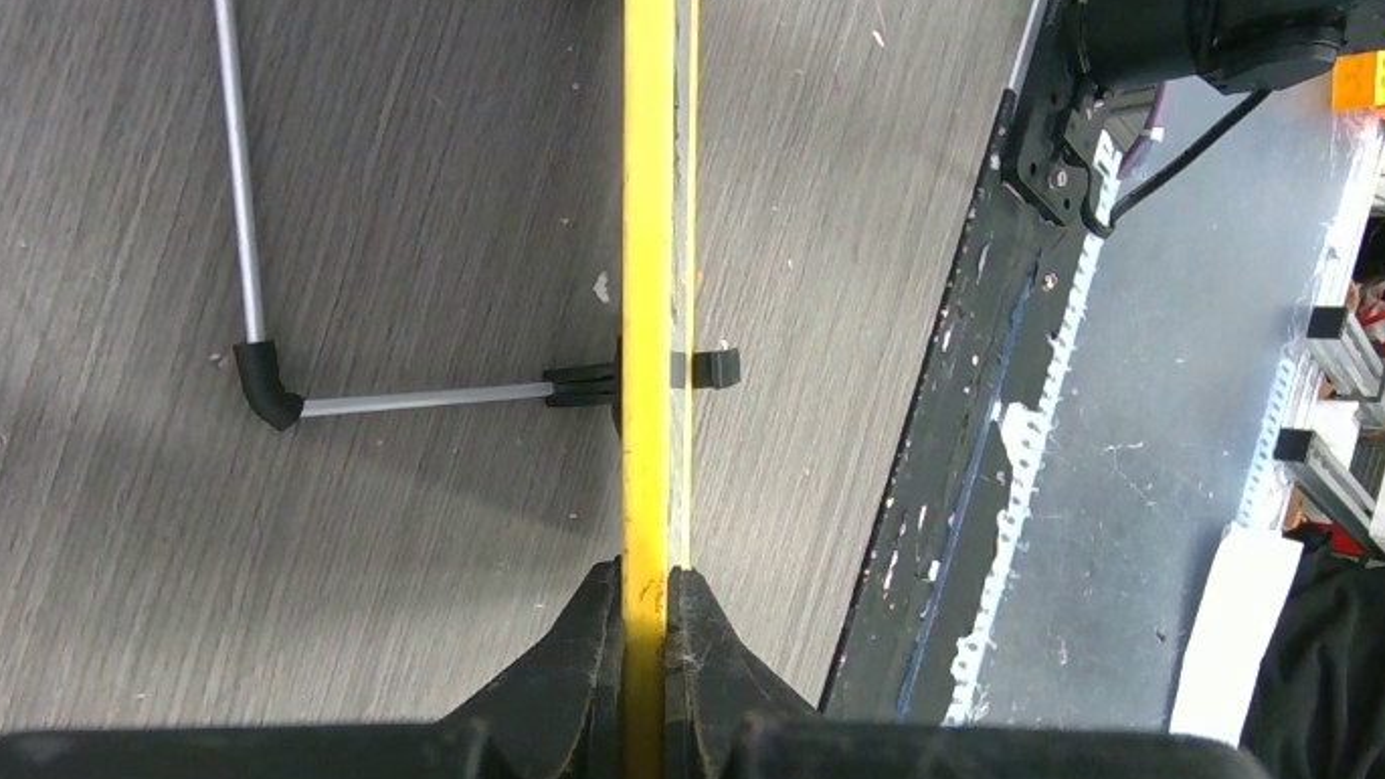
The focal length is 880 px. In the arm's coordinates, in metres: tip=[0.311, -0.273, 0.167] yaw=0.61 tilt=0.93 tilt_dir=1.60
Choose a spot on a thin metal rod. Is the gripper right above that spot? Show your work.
Thin metal rod: at (241, 160)
Going straight down, the gripper lands at: (352, 483)
Gap right in the image ~ -0.028 m
Gap up in the image ~ 0.092 m
Image right, in the arm's axes = (cos(yaw), sin(yaw)) = (cos(0.61), sin(0.61)) = (0.820, 0.573)
Image up, in the arm's axes = (-sin(yaw), cos(yaw)) = (-0.573, 0.820)
Move = gap right * image right + gap up * image up = -0.028 * (0.820, 0.573) + 0.092 * (-0.573, 0.820) = (-0.076, 0.059) m
Target = tip + move = (0.311, -0.273) + (-0.076, 0.059) = (0.235, -0.214) m
Distance to move = sqrt((-0.076)**2 + 0.059**2) = 0.096 m
Lined up (within 0.02 m)? 0.096 >= 0.02, so no
